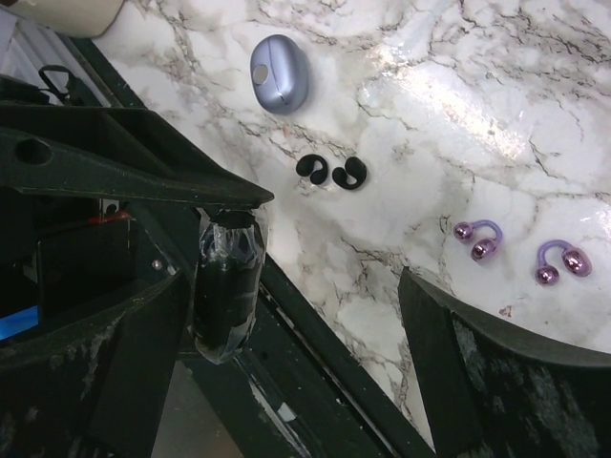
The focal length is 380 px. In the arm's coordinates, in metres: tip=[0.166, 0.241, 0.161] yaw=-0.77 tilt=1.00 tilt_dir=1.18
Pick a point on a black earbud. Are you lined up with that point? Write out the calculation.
Black earbud: pixel (306, 164)
Going straight down, the gripper lands at: (400, 261)
Error right in the picture ≈ -0.072 m
Error up in the picture ≈ 0.078 m
Picture right, in the arm's axes = (cos(yaw), sin(yaw)) = (cos(-0.77), sin(-0.77)) = (0.718, -0.696)
Picture up, in the arm's axes = (-sin(yaw), cos(yaw)) = (0.696, 0.718)
Move = error right × picture right + error up × picture up = -0.072 × (0.718, -0.696) + 0.078 × (0.696, 0.718) = (0.003, 0.106) m
New position = tip + move = (0.166, 0.241) + (0.003, 0.106) = (0.169, 0.347) m
Length of the move = √(0.003² + 0.106²) = 0.106 m
Lined up (within 0.02 m)? 0.106 ≥ 0.02, so no
